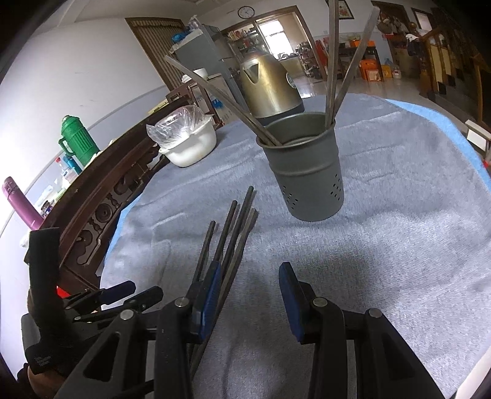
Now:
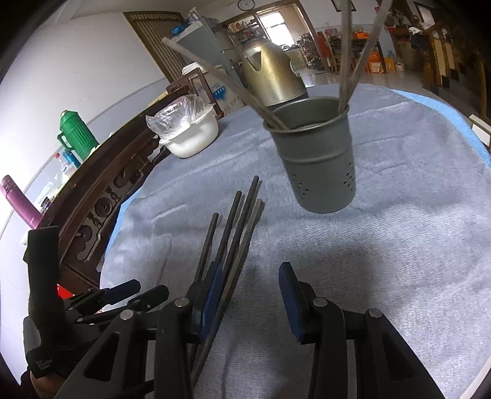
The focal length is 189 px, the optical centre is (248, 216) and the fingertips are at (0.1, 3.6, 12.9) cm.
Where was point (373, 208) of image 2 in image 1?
[359, 216]
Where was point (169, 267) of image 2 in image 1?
[168, 272]
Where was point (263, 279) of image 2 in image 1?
[256, 282]
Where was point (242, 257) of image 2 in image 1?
[236, 262]
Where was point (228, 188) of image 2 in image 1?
[224, 197]
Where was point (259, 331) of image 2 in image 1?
[256, 332]
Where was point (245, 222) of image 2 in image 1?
[239, 229]
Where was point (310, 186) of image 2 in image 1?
[299, 197]
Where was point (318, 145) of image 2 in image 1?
[306, 159]
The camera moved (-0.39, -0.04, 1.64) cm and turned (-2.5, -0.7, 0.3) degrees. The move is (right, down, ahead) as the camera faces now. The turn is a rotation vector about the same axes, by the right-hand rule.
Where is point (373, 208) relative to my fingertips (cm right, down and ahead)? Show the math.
Same point in image 1: (359, 216)
Lens distortion: too large to triangulate
Depth ≈ 16.3 cm
Right of the camera ≈ 12.7 cm
Down from the camera ≈ -0.8 cm
From the fingertips = (right, down, depth) - fingertips = (12.7, -0.8, 16.3) - (0.1, 3.6, 12.9) = (12.6, -4.4, 3.4) cm
Between the fingers? no
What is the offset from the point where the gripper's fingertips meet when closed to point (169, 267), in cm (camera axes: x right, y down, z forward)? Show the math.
Same point in image 1: (168, 272)
Lens distortion: small
Corrected for the turn = (168, 272) rotated by (2.5, 0.7, -0.3) degrees = (172, 263)
Parallax in y = 263 - 267 = -4 px, too small to triangulate
Depth ≈ 23.8 cm
Right of the camera ≈ -10.9 cm
Down from the camera ≈ 7.1 cm
From the fingertips = (right, down, depth) - fingertips = (-10.9, 7.1, 23.8) - (0.1, 3.6, 12.9) = (-11.0, 3.5, 10.9) cm
Between the fingers? no
